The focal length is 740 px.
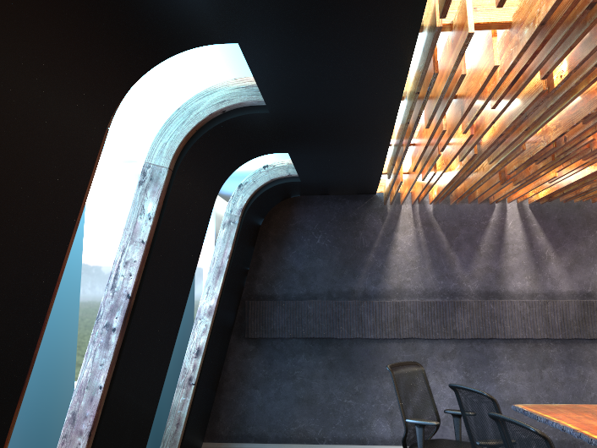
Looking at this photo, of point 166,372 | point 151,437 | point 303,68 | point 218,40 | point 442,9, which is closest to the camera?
point 442,9

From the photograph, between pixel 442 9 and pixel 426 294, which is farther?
pixel 426 294

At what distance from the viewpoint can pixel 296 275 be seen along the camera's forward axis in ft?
32.0

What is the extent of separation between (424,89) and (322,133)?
1.62 metres

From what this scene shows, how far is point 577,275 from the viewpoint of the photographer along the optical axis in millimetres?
9536

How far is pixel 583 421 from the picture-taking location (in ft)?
21.6

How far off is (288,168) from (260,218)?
1.51 meters

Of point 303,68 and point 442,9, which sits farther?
point 303,68

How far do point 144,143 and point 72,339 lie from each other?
2.86 metres

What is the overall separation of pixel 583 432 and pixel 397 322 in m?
3.68

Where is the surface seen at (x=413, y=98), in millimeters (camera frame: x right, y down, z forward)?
(663, -713, 4221)

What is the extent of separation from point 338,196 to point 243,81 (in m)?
4.99

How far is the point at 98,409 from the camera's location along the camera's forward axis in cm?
485

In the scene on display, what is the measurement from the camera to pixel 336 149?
21.0 feet

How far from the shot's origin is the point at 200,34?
134 inches

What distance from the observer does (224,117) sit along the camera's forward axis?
504 centimetres

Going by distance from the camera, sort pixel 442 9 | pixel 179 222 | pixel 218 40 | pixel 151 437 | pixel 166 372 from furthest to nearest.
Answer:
pixel 151 437 > pixel 166 372 > pixel 179 222 > pixel 218 40 > pixel 442 9

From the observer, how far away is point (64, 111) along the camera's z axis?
3045 mm

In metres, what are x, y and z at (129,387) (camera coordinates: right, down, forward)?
(-1.17, 1.11, 5.38)

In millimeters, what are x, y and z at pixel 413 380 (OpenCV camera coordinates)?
(1047, 1399, 7197)

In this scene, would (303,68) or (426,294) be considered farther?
(426,294)

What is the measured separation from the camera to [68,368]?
6.45m

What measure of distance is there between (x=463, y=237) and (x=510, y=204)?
74 cm
